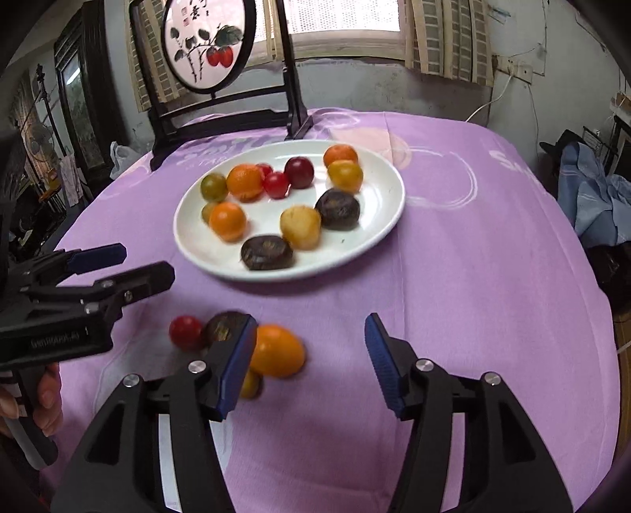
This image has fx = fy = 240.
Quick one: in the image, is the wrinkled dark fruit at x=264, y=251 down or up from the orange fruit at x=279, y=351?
up

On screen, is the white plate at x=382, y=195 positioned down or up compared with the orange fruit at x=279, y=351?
up

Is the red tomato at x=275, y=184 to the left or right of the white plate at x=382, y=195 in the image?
left

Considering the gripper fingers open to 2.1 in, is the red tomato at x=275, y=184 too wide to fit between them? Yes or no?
no

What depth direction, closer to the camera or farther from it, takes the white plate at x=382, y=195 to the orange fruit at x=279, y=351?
closer

